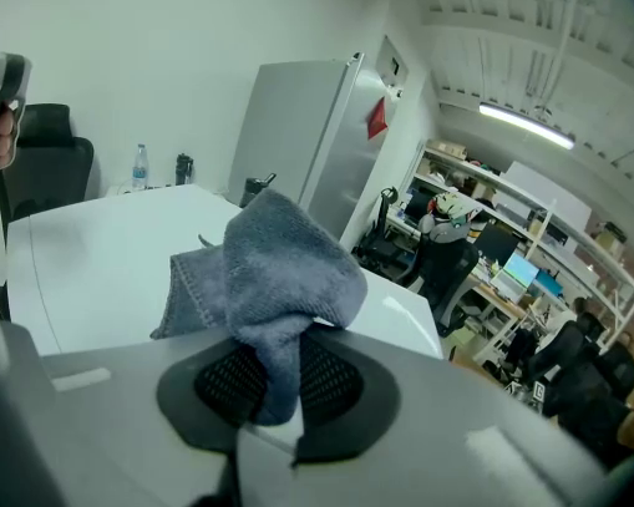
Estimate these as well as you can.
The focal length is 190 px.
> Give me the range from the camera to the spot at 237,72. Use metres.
Approx. 0.637 metres
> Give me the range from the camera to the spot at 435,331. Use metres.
Approx. 0.205 metres
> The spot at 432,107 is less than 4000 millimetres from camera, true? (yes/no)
Yes
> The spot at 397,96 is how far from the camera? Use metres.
Approx. 1.212 metres
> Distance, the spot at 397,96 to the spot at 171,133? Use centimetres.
Approx. 168.8 centimetres
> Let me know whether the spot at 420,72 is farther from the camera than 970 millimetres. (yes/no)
Yes
